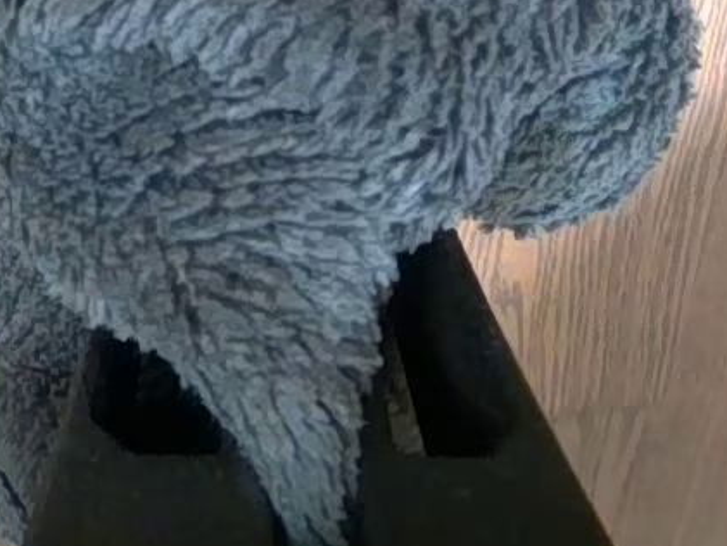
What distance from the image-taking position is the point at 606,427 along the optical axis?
697mm

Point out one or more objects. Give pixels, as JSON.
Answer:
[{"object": "cloth", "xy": [240, 42]}]

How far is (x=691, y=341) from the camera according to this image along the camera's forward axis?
26.61 inches

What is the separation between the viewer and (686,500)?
0.754 m

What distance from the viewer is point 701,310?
0.665 meters

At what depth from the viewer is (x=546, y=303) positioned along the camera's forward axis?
62.9cm

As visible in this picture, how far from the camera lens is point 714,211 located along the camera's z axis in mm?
627

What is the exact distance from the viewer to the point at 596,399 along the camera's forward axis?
68.4cm

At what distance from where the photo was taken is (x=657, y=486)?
738 millimetres
